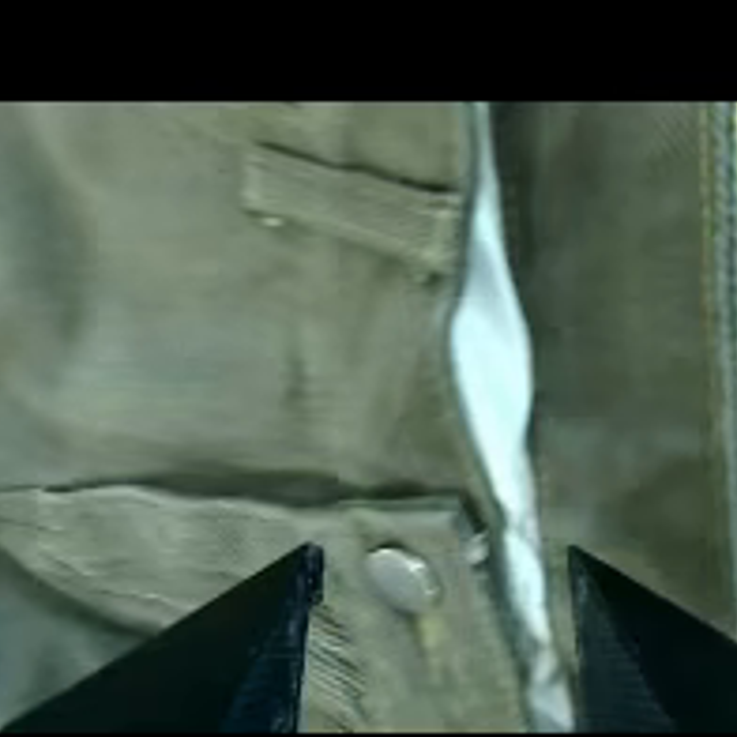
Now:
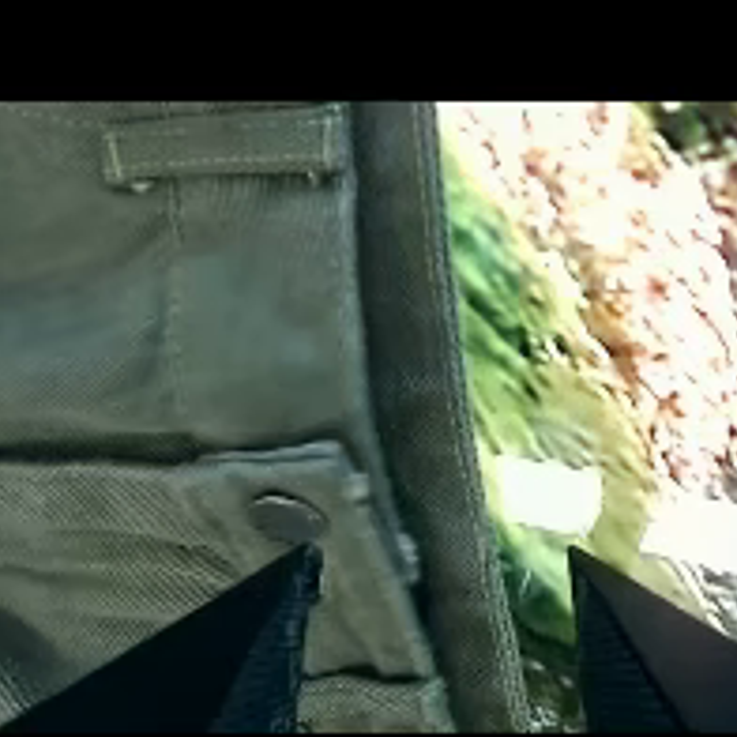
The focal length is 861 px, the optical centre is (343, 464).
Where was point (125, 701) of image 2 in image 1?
on the gripper
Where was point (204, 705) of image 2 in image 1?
on the gripper
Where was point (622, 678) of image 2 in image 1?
on the gripper
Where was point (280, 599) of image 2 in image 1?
on the gripper
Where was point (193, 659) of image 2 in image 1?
on the gripper
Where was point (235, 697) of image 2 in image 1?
on the gripper
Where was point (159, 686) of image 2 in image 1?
on the gripper
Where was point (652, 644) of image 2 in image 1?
on the gripper
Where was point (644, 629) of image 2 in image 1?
on the gripper
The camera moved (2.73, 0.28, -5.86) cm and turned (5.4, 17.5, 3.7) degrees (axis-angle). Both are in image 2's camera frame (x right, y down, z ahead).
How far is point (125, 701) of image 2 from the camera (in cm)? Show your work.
In image 1: it moves with the camera, so can't triangulate
Depth by eye ~ 10.6 cm
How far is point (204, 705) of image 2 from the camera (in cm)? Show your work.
In image 1: it moves with the camera, so can't triangulate
Depth by eye ~ 10.8 cm
